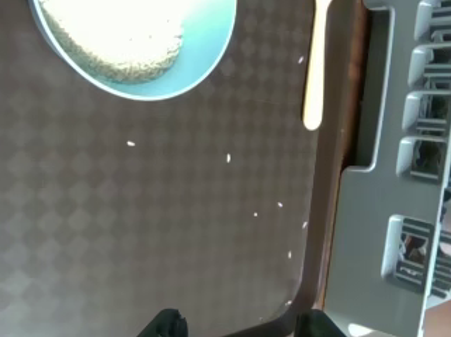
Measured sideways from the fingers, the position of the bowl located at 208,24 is 2 centimeters to the left.
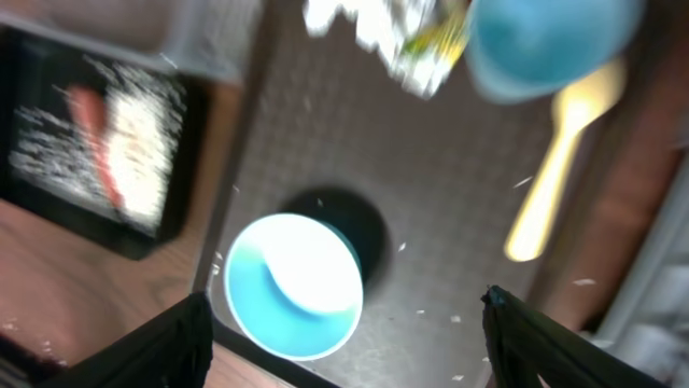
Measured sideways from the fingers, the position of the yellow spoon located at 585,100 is 17 centimeters to the right.
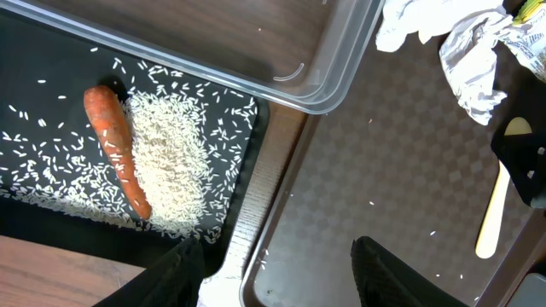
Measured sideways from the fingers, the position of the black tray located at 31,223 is 23 centimeters to the left.
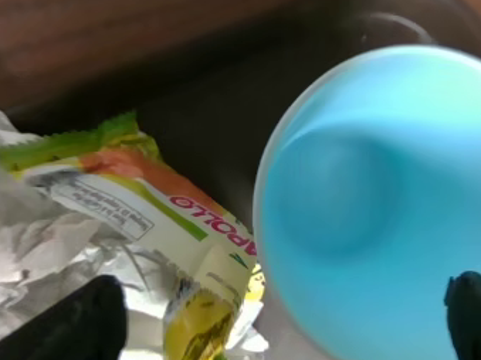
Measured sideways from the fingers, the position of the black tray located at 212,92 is 3 centimeters to the left.
